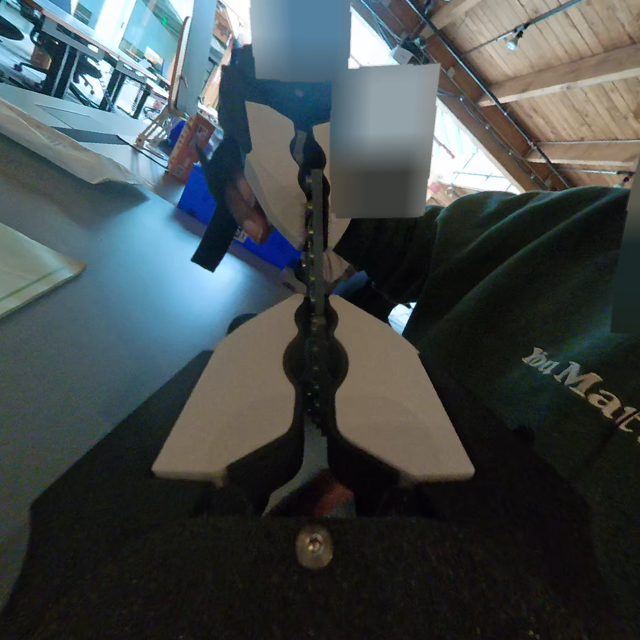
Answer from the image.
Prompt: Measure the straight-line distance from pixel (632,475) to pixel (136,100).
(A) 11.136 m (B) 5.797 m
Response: B

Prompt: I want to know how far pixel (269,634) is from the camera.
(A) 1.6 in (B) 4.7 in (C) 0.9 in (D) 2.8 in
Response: A

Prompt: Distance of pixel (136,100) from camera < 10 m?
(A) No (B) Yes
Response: B

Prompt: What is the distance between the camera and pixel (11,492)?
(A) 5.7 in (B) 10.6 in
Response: A

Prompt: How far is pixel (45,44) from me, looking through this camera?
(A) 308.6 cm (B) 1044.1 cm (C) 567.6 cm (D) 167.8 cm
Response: A

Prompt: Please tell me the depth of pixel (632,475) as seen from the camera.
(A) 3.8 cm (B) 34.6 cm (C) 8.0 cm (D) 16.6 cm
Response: D

